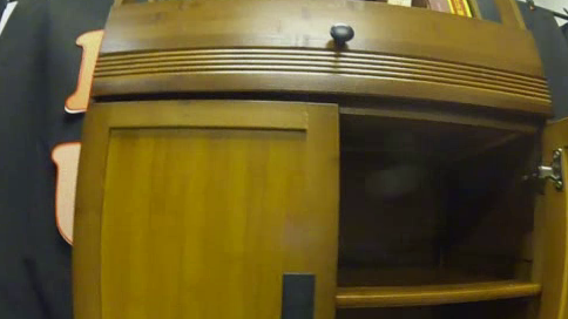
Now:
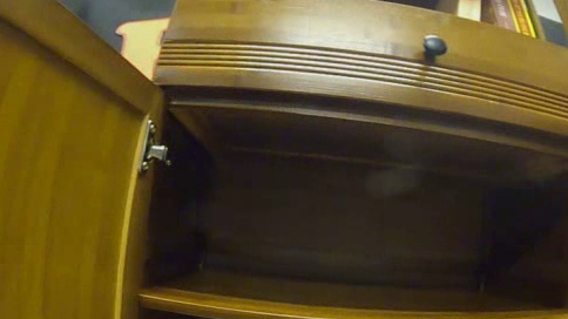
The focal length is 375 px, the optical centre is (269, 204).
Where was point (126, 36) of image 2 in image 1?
[84, 47]
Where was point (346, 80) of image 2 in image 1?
[261, 75]
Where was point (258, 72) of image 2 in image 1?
[184, 75]
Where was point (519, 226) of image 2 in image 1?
[470, 201]
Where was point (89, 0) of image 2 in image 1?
[50, 14]
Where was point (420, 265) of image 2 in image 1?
[376, 245]
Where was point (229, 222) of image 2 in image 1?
hidden
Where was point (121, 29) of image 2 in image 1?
[80, 40]
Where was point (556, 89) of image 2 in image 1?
[482, 63]
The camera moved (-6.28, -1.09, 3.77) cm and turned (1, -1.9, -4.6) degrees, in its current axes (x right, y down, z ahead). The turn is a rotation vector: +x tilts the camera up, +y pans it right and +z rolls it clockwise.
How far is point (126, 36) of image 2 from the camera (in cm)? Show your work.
In image 1: (84, 47)
Lens distortion: too large to triangulate
Estimated depth ≈ 92.1 cm
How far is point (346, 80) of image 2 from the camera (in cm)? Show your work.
In image 1: (261, 75)
Lens distortion: too large to triangulate
Estimated depth ≈ 36.7 cm
